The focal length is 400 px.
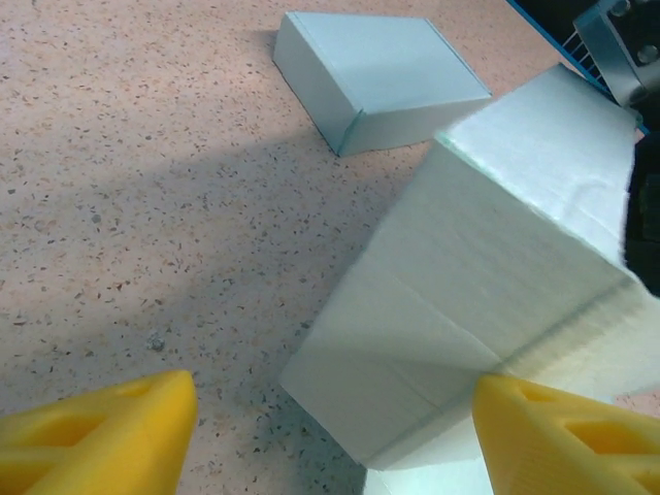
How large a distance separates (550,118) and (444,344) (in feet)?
0.219

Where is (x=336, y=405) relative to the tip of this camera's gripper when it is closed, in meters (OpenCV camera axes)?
(0.001, 0.019, 0.040)

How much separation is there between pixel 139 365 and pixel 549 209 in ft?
0.557

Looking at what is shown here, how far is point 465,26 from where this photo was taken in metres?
0.495

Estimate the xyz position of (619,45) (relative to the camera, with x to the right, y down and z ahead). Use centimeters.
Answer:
(10.6, -7.3, 14.5)

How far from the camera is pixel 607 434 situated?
0.228ft

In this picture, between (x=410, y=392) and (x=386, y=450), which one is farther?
(x=386, y=450)

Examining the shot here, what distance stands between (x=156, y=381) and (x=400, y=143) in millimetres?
274

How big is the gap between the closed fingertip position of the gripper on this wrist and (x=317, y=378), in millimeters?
40

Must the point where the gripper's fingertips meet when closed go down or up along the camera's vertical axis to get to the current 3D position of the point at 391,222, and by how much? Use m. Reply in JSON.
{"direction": "up", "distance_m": 0.040}

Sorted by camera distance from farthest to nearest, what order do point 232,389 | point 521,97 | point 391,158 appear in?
point 391,158 > point 232,389 > point 521,97

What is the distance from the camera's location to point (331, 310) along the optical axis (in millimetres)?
112

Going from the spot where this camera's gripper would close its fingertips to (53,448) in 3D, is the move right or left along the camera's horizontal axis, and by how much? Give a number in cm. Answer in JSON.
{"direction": "left", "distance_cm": 4.3}

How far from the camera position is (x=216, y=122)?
0.262 m

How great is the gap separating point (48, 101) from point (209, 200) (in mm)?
105

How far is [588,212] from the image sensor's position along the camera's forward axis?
0.075 m

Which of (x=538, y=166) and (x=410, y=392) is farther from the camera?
(x=410, y=392)

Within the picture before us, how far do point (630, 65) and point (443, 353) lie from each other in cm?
13.2

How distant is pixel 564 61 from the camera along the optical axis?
565 mm

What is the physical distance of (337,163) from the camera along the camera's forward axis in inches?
11.19

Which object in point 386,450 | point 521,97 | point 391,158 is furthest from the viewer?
point 391,158

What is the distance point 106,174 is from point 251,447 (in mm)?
158

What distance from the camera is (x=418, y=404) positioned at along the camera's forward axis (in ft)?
0.362

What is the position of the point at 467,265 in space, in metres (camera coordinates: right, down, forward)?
(0.028, 0.004, 0.082)

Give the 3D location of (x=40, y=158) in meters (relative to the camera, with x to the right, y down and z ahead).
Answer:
(-0.149, -0.046, 0.205)

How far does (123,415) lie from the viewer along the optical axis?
7.0 cm
